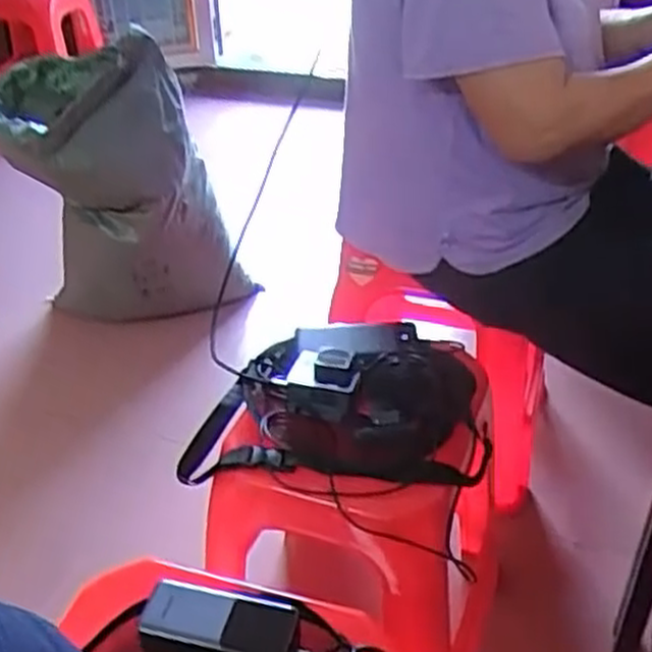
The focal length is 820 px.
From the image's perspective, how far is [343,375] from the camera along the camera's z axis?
3.128ft

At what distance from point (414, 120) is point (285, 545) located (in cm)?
72.7

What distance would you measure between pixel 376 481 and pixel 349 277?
0.528 metres

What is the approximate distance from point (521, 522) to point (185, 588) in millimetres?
858

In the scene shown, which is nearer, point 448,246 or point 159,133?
point 448,246

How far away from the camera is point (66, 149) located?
5.425ft

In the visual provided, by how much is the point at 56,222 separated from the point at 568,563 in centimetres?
183.6

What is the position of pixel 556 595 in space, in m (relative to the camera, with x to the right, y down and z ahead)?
(0.380, 0.444, 1.356)

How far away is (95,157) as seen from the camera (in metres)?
1.666

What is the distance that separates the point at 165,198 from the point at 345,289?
558 mm

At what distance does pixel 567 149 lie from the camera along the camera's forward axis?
994 millimetres

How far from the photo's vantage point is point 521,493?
146.5 cm

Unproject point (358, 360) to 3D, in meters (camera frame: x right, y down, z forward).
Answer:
(0.040, 0.042, 1.014)

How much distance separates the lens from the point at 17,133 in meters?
1.579

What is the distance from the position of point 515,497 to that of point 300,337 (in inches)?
23.58

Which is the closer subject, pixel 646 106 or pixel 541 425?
pixel 646 106

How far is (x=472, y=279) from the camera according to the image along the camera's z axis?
1.180m

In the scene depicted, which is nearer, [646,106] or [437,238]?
[646,106]

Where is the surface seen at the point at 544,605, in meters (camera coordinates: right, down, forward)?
(0.363, 0.464, 1.367)

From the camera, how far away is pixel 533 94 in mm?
922

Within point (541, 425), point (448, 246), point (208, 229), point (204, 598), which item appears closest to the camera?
point (204, 598)

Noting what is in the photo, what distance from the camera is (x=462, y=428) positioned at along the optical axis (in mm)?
915

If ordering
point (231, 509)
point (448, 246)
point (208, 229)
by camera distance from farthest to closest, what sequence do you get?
point (208, 229) → point (448, 246) → point (231, 509)
